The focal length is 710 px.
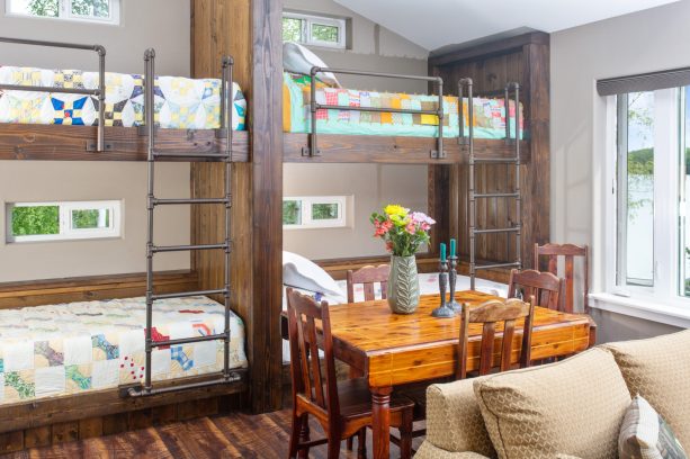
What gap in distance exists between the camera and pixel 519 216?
200 inches

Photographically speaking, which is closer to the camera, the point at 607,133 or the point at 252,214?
the point at 252,214

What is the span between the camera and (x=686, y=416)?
7.25ft

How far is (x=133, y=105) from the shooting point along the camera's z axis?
3.82 m

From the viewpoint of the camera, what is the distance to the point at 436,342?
9.53 feet

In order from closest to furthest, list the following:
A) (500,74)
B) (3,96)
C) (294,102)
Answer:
1. (3,96)
2. (294,102)
3. (500,74)

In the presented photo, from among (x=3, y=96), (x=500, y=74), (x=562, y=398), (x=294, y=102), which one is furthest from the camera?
(x=500, y=74)

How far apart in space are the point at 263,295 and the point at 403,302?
1.07m

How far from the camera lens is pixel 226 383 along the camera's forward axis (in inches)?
159

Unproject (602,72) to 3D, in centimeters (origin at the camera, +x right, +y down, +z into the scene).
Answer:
(173, -105, 477)

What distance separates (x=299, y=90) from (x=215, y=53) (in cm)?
77

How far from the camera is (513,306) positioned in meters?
2.91

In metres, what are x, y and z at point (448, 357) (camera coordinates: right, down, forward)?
(0.43, 0.53, 2.94)

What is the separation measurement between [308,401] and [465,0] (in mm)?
3131

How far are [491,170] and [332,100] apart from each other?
1.93 meters

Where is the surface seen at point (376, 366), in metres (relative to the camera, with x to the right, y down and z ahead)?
(0.12, 0.53, 2.74)

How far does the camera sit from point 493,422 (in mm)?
1892

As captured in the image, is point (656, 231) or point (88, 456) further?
point (656, 231)

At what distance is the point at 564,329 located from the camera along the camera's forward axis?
3289 millimetres

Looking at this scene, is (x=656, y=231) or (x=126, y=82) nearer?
(x=126, y=82)

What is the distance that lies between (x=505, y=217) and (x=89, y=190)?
3.11 meters

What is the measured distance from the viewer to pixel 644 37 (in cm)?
448

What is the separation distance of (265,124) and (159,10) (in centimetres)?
155
